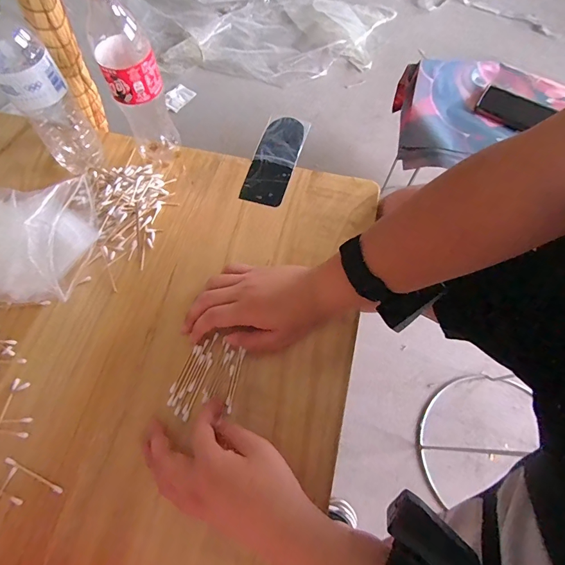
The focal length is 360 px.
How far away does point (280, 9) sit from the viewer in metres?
1.433

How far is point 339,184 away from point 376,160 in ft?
2.510

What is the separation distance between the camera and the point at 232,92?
1.283 metres

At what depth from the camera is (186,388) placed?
403 millimetres

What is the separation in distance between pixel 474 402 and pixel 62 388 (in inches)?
34.88

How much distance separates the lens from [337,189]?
1.683 ft

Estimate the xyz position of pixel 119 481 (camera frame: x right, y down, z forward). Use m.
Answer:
(-0.167, 0.203, 0.368)

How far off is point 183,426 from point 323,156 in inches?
40.15

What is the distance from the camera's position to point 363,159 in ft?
3.947

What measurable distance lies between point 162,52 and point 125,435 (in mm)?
1407

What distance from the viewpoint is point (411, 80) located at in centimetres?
68.9

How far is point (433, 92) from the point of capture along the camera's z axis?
68.4 cm

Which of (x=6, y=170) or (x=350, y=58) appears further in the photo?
(x=350, y=58)

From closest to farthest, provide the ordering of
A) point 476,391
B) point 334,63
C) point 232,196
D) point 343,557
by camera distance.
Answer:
point 343,557 < point 232,196 < point 476,391 < point 334,63

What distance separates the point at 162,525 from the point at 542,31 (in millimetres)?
1914

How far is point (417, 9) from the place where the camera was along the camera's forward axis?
1.426 meters

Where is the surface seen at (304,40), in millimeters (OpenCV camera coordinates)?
(77, -893, 1335)

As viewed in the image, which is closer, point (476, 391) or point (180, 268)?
point (180, 268)

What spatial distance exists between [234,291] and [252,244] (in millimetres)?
100

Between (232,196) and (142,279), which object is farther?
(232,196)

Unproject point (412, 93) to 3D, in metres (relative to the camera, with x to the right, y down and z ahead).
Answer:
(0.236, -0.345, 0.671)

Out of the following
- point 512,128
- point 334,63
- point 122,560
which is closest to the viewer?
point 122,560

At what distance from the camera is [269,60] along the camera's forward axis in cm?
131.3
